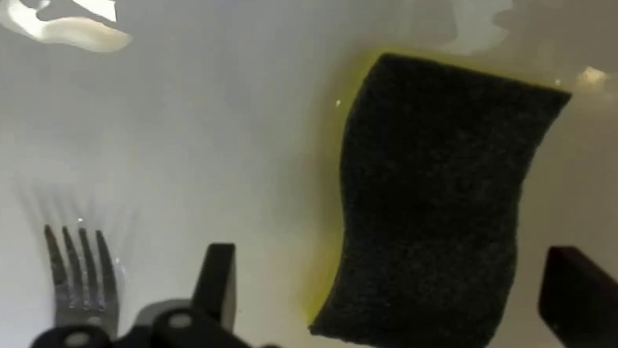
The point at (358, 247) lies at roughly 22 centimetres from the camera.
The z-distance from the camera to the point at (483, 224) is 22 centimetres.
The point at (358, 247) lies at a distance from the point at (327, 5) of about 9 centimetres.
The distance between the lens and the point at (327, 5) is 21 centimetres.
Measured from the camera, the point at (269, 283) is 24 centimetres away.
